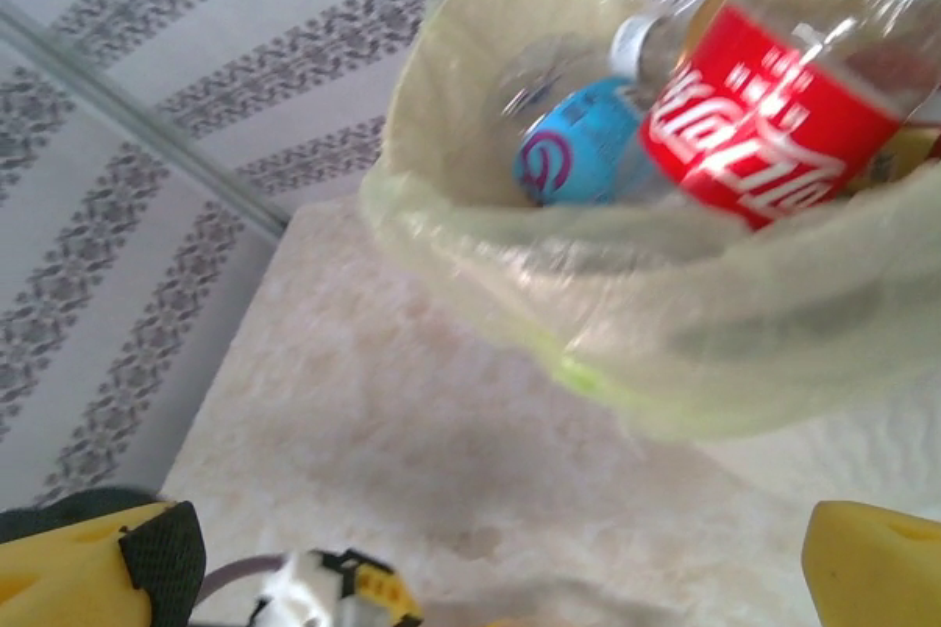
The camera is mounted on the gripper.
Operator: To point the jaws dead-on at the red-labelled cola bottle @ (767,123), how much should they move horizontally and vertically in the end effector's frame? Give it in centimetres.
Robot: Right 7.1 centimetres / up 4.4 centimetres
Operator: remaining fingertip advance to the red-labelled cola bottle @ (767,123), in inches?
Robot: 3.9 inches
